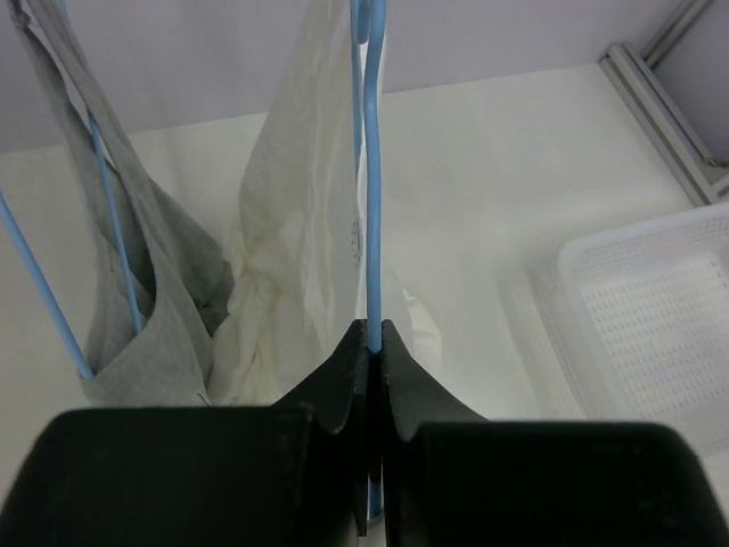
Input: depth check: point (605, 47) beyond point (113, 443)? Write 1 for yes and 0 for no.
Output: 1
Input: depth check: point (38, 349) beyond point (449, 70)? Write 1 for yes and 0 for no.
Output: 0
Input: depth check: point (524, 296) beyond point (93, 398)? Write 1 for yes and 0 for no.
Output: 1
Input: Depth to point (173, 132), please. Round it.
Output: 64 centimeters
Input: How far is point (605, 47) away from point (524, 296)? Round it.
Output: 48 centimeters
